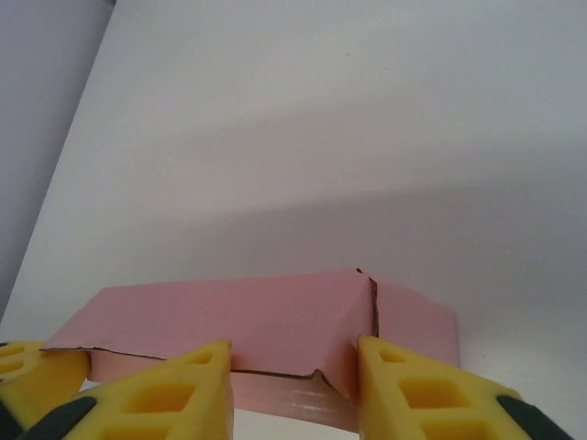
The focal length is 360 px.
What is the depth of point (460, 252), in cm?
18.3
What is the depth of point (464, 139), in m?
0.199
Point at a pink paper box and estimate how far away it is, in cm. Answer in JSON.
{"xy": [294, 327], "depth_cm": 10.1}
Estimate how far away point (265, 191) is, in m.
0.278
